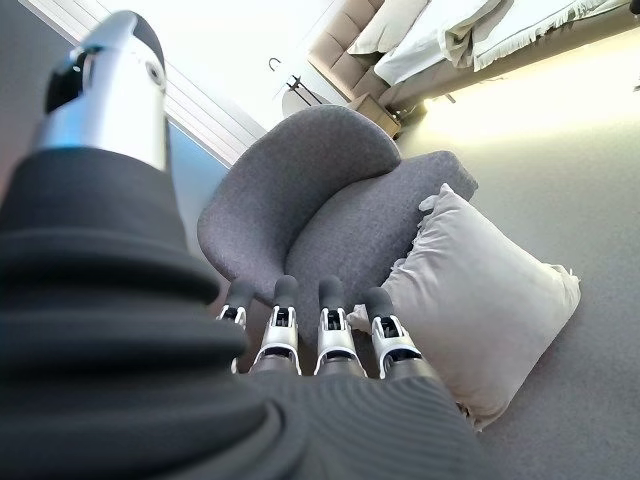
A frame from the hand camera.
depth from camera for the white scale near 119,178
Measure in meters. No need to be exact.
can't see any white scale
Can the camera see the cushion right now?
yep
